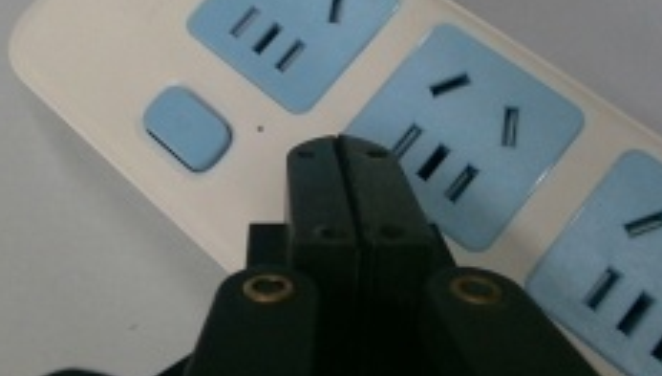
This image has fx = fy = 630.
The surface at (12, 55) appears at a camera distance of 0.131m.
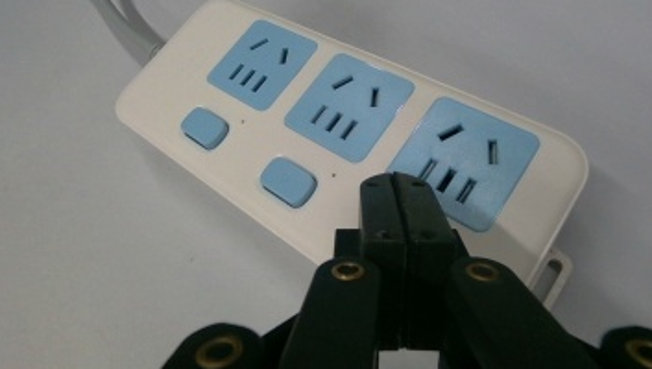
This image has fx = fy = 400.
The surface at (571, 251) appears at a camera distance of 0.123m.
